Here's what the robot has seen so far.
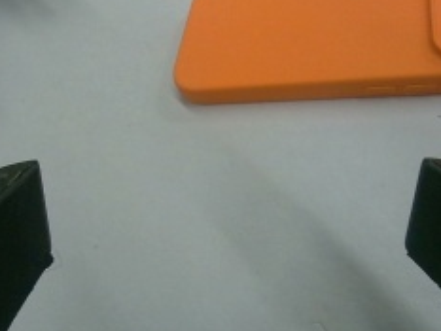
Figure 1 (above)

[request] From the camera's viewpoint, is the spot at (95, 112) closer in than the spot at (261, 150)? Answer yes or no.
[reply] no
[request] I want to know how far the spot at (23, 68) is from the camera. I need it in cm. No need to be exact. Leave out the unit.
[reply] 25
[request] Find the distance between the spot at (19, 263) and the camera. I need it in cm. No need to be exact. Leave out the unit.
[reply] 8
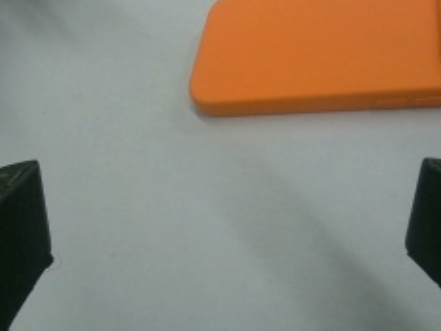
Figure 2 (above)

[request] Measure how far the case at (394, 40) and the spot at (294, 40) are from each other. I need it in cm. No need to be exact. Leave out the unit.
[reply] 4
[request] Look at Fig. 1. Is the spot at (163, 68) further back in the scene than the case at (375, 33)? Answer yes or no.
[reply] yes
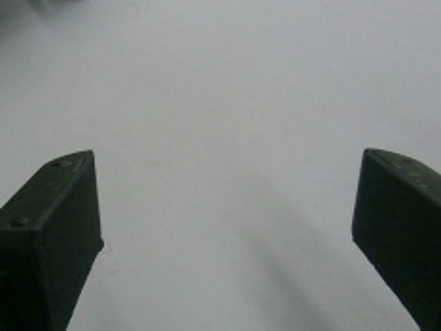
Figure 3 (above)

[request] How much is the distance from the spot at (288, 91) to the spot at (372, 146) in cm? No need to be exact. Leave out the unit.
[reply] 6
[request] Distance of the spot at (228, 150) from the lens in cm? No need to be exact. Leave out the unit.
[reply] 21
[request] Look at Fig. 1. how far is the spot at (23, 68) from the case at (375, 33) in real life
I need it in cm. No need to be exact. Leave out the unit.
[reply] 20
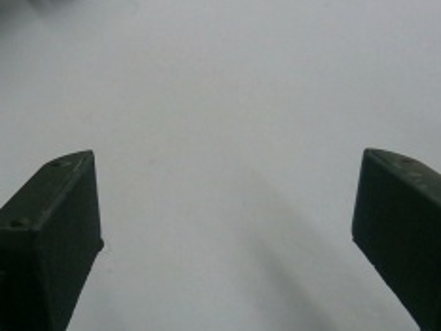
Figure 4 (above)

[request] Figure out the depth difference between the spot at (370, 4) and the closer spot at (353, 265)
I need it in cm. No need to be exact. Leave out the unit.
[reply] 9
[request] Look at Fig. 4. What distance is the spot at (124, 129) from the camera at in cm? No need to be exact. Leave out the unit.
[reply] 24
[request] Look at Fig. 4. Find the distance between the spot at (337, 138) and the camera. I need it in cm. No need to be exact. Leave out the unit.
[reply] 20
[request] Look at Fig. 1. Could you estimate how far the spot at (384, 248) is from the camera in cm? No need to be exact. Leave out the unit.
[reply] 14
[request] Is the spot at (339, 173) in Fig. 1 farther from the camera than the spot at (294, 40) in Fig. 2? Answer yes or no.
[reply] no
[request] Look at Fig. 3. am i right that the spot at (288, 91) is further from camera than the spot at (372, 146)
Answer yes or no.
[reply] yes
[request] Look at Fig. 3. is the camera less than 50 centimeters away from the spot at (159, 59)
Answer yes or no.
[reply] yes
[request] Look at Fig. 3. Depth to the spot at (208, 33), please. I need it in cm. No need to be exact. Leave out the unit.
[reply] 28
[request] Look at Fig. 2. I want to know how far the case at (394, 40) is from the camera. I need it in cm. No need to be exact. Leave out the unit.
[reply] 17
